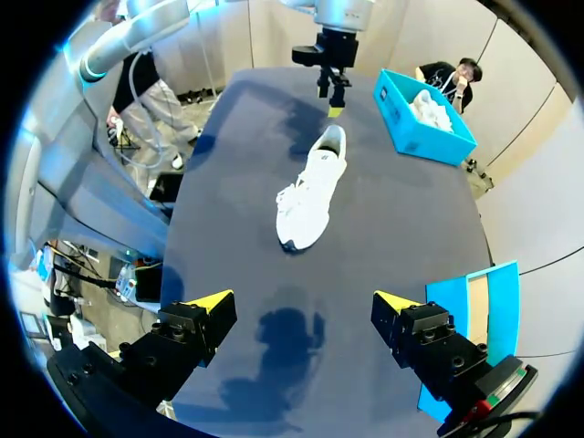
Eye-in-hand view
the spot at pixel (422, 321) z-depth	0.065 m
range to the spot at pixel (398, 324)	0.078 m
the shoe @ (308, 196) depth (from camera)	0.365 m
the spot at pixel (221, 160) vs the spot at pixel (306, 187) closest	The spot at pixel (306, 187)
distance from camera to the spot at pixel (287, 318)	0.357 m
